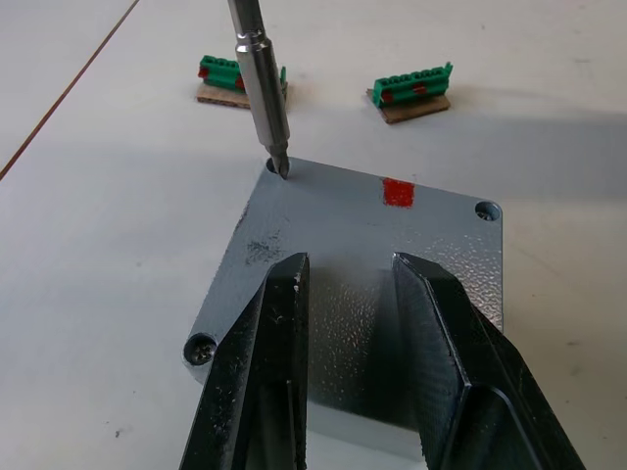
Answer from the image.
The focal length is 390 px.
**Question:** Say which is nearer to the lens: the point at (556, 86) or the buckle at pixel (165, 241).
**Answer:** Not in the image.

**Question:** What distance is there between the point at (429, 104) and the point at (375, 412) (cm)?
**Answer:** 19 cm.

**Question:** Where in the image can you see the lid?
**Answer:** (362, 284)

